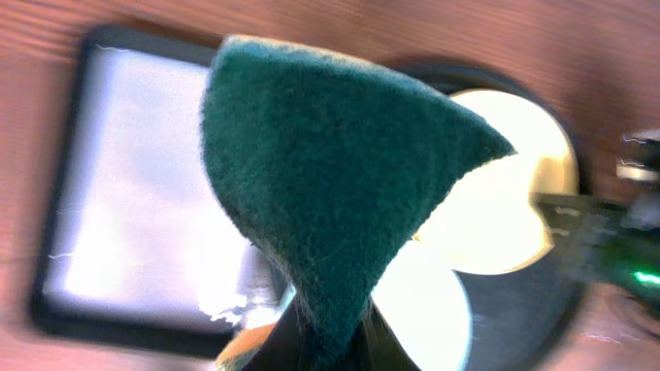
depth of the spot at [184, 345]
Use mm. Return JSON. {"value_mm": 330}
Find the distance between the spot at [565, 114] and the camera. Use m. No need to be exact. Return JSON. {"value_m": 0.37}
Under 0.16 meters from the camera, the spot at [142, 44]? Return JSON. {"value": false}
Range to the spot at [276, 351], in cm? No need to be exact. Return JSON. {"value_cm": 6}
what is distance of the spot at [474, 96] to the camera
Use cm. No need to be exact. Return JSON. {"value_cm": 35}
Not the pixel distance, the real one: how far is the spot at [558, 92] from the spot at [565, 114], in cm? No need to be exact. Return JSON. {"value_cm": 3}
